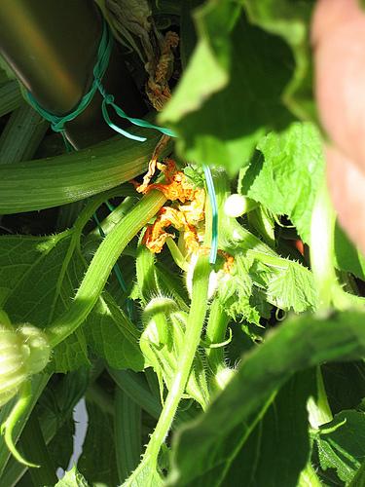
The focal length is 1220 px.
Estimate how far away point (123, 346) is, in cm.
86.5
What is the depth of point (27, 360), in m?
0.708
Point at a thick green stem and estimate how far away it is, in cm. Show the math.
Location: (184, 357)
Opposite edges: (155, 461), (205, 256)
Apparent size = √((205 - 155)² + (461 - 256)²) = 211 px
Real size ≈ 13.2 cm
Distance = focal length × real size / apparent size = 1220 × 13.2 / 211 = 76.3 cm
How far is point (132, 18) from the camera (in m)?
0.803
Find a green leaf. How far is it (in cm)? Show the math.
Location: (288, 173)
Opposite edges: (293, 123), (303, 240)
Apparent size = √((303 - 293)² + (240 - 123)²) = 117 px
Real size ≈ 6.9 cm
Distance = focal length × real size / apparent size = 1220 × 6.9 / 117 = 71.9 cm
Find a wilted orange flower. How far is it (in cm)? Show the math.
Location: (176, 211)
Opposite edges: (160, 251), (173, 161)
Apparent size = √((173 - 160)² + (251 - 161)²) = 91 px
Real size ≈ 6.2 cm
Distance = focal length × real size / apparent size = 1220 × 6.2 / 91 = 83.1 cm
